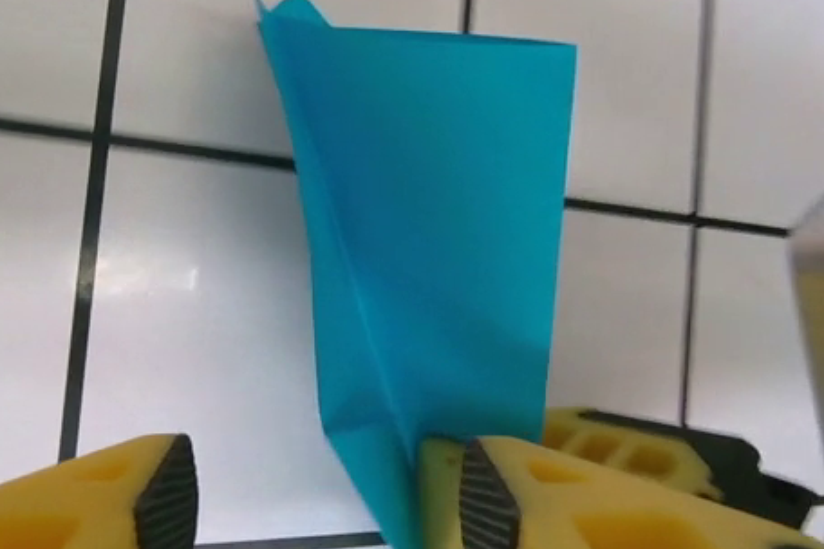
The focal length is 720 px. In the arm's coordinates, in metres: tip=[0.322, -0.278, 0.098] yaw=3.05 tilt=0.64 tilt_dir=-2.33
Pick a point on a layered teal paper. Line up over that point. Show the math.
Layered teal paper: pixel (416, 344)
Going straight down, the gripper lands at: (172, 357)
Error right in the picture ≈ 0.045 m
Error up in the picture ≈ 0.006 m
Picture right, in the arm's axes = (cos(yaw), sin(yaw)) = (cos(3.05), sin(3.05)) = (-0.996, 0.091)
Picture up, in the arm's axes = (-sin(yaw), cos(yaw)) = (-0.091, -0.996)
Move = error right · picture right + error up · picture up = 0.045 · (-0.996, 0.091) + 0.006 · (-0.091, -0.996) = (-0.045, -0.002) m
Target = tip + move = (0.322, -0.278) + (-0.045, -0.002) = (0.277, -0.280) m
Length of the move = √((-0.045)² + (-0.002)²) = 0.045 m
Lined up to begin with (within 0.02 m)? 0.045 ≥ 0.02, so no
